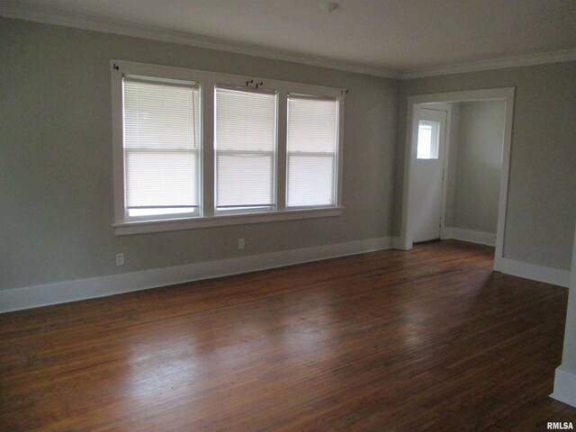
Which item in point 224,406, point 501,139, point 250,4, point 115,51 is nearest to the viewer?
point 224,406

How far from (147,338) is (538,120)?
476cm

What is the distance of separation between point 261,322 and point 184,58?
2.77m

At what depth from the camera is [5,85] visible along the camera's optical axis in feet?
12.5

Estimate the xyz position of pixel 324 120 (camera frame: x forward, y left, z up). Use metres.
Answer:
(5.95, -0.47, 1.25)

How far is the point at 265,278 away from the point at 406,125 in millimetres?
3193

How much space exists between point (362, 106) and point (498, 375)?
4.18 metres

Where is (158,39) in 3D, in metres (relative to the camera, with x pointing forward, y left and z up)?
(4.51, 1.27, 1.74)

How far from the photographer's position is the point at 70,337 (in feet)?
11.5

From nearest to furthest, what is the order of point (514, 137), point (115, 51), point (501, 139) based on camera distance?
point (115, 51), point (514, 137), point (501, 139)

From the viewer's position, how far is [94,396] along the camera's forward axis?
106 inches

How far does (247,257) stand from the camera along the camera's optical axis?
5.46 meters

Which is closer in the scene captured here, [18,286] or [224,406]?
[224,406]

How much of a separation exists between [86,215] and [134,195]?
49 cm

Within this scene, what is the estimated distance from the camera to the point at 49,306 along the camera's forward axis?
4.14 meters

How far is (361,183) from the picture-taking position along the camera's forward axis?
6.49m

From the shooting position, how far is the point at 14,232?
397 centimetres

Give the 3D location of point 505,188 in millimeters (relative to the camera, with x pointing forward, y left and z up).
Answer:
(5559, -2640, 333)

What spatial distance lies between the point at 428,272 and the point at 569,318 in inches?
118

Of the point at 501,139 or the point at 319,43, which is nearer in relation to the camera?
the point at 319,43

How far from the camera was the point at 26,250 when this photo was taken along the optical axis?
404cm

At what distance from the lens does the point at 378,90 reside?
6.47 meters

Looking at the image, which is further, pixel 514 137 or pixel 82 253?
pixel 514 137
